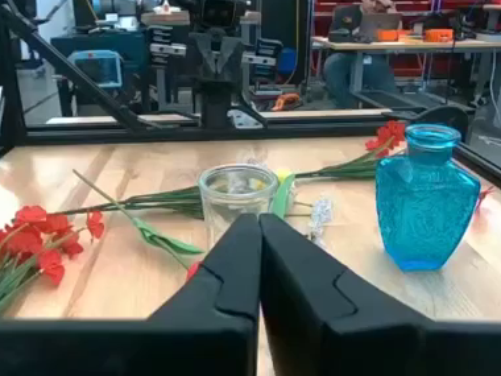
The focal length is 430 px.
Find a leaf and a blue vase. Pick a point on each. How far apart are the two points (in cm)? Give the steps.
Leaf: pixel (289, 178), depth ≈ 55.2 cm
Blue vase: pixel (427, 190), depth ≈ 35.2 cm
Gap in the image plane ≈ 8.1 cm
Depth gap = 55.2 - 35.2 = 20.0 cm
Distance = sqrt(gap in the image plane^2 + depth gap^2) = sqrt(8.1^2 + 20.0^2) = 21.6 cm
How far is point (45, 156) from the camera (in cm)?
69.2
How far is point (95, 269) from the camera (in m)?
0.406
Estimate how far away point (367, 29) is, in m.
3.242
